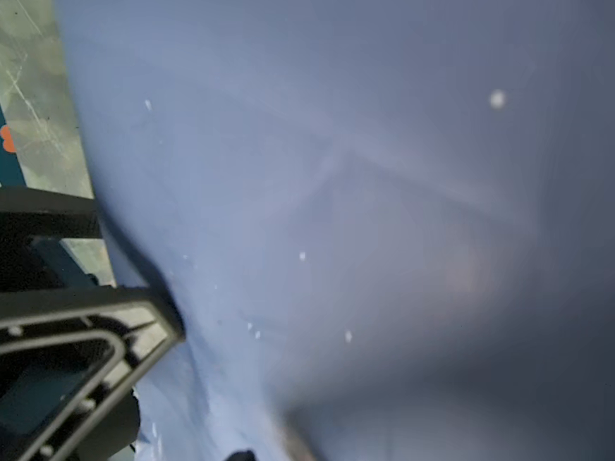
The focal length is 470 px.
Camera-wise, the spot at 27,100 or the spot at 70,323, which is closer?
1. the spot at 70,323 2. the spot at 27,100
1
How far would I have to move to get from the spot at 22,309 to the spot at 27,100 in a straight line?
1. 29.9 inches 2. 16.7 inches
2
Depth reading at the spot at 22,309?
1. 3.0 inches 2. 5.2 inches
2
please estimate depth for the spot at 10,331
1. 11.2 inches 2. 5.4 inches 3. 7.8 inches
2
